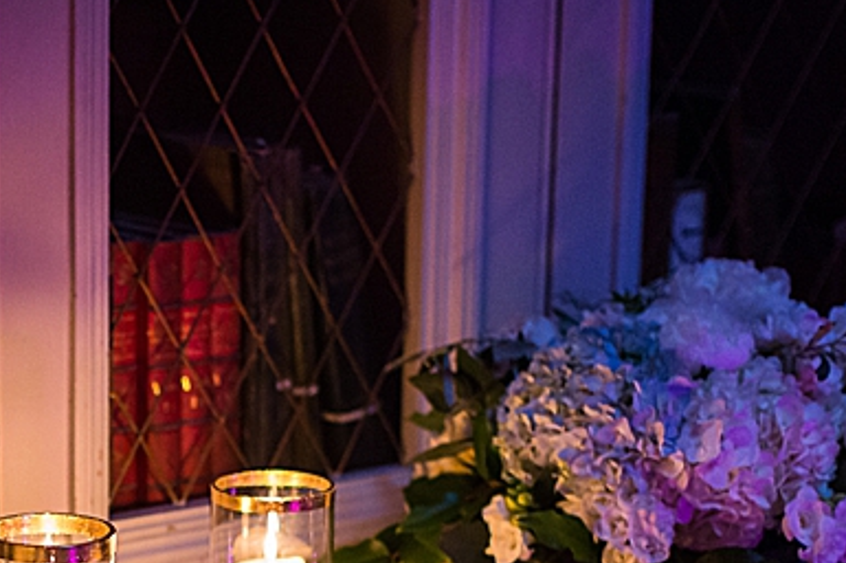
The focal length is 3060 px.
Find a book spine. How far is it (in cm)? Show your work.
Location: (126, 374)
Edges: (126, 243), (126, 504)
Size in the image = 504 − 243 = 261 px
True size ≈ 19.2 cm
Depth = focal length × true size / size in the image = 3060 × 19.2 / 261 = 225.1 cm
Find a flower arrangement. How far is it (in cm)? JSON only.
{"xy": [684, 478], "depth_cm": 210.4}
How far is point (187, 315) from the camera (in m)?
2.266
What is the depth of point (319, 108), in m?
2.297
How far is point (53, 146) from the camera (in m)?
2.128
